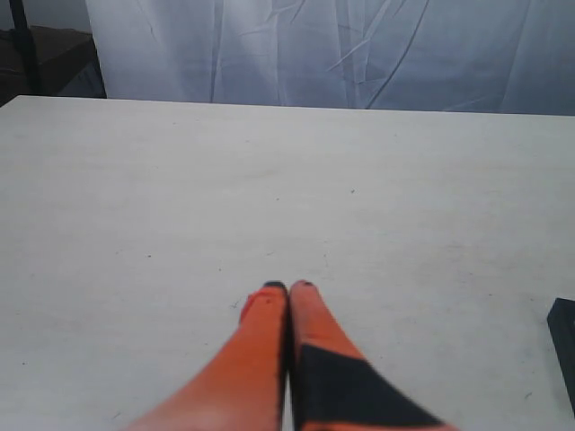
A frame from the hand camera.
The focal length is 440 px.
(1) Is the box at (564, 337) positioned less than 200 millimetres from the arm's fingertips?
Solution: no
